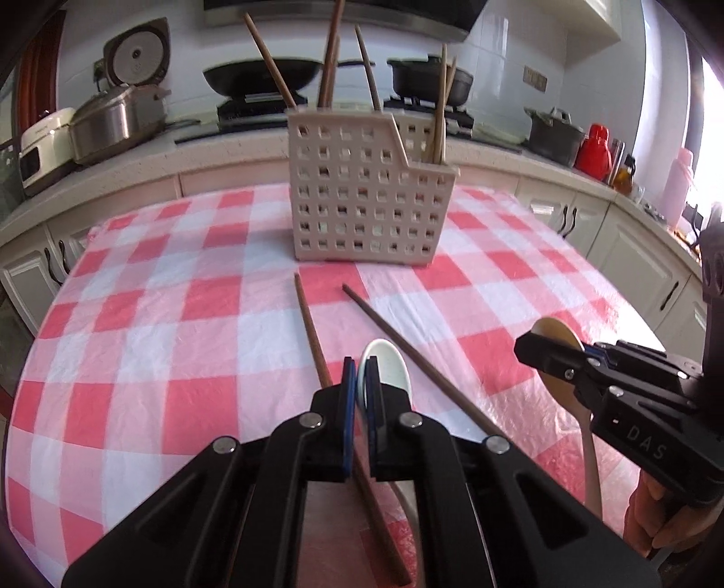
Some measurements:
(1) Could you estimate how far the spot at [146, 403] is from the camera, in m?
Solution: That's 0.144 metres.
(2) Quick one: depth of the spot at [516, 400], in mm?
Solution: It's roughly 174 millimetres from the lens.
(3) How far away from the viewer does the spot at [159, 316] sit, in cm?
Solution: The camera is 20.4 centimetres from the spot at [159, 316].
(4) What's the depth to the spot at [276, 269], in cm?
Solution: Looks like 26.5 centimetres.
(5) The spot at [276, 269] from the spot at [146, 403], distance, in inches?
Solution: Roughly 6.8 inches.
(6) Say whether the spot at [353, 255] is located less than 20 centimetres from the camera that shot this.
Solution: Nope
